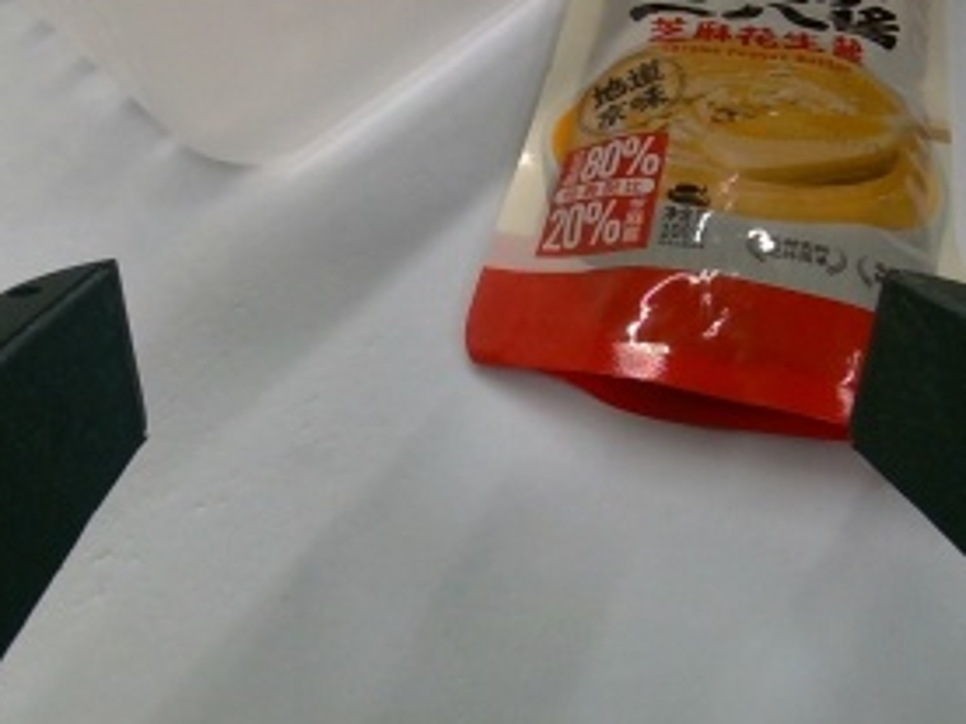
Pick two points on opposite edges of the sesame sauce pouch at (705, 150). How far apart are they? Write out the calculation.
True size: about 8.9 cm
Endpoints: (539, 98), (946, 227)
Size in pixels = sqrt((946 - 539)^2 + (227 - 98)^2) = 427 px
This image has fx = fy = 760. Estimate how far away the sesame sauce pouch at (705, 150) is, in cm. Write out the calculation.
Distance = focal length * true size / size in pixels = 760 * 8.9 / 427 = 15.8 cm
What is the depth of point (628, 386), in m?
0.14
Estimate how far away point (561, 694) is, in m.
0.12
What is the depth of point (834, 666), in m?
0.12
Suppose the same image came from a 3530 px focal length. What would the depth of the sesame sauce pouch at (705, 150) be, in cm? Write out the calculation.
Distance = focal length * true size / size in pixels = 3530 * 8.9 / 427 = 73.6 cm
